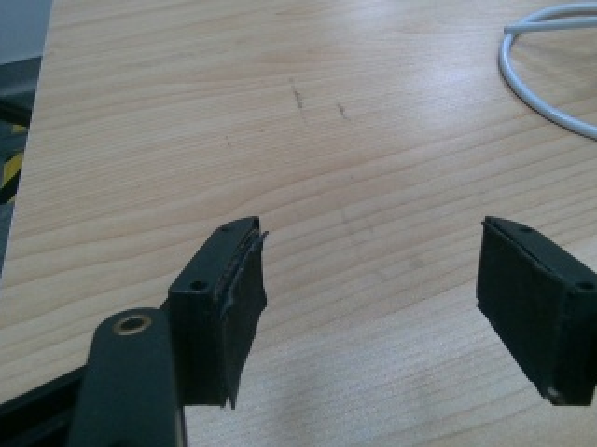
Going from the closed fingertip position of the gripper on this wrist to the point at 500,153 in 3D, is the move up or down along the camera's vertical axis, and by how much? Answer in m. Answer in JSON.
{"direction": "up", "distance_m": 0.036}

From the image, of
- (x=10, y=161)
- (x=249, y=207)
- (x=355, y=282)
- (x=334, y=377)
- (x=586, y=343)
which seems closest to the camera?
(x=586, y=343)

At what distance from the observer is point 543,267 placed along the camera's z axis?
0.243 ft

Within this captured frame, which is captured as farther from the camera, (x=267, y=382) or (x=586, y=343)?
(x=267, y=382)

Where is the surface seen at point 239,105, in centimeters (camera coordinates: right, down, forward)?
(-3.3, -6.8, 23.4)

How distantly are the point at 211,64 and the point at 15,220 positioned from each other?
14.1 centimetres

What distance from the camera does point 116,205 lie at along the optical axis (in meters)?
0.199

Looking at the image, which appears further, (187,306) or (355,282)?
(355,282)

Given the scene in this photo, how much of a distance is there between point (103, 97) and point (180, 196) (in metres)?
0.103

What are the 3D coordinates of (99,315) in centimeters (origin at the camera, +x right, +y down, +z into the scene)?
(-7.8, 3.6, 16.5)

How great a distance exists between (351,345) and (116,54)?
0.822ft

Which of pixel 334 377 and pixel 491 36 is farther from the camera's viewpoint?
pixel 491 36

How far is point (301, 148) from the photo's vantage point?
208mm

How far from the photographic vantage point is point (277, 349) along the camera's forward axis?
14.8 centimetres

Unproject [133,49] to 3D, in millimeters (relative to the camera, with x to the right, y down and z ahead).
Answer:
(-111, -118, 282)

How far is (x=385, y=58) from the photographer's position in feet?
0.810

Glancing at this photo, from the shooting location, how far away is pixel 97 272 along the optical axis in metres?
0.177

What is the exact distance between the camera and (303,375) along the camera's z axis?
0.141 m

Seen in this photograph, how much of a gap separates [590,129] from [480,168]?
61 mm

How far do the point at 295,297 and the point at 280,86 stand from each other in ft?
0.450

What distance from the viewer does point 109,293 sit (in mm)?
171

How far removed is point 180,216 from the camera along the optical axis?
19.0 centimetres

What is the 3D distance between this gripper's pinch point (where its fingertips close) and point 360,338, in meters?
0.054

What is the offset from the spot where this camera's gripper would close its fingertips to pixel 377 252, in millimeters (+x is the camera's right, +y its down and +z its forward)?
(15, 10, 56)

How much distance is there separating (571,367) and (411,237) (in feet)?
0.336

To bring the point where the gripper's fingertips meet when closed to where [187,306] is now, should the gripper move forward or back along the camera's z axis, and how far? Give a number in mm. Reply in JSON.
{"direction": "back", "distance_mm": 40}

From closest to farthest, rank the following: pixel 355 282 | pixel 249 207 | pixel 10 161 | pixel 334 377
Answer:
pixel 334 377 < pixel 355 282 < pixel 249 207 < pixel 10 161
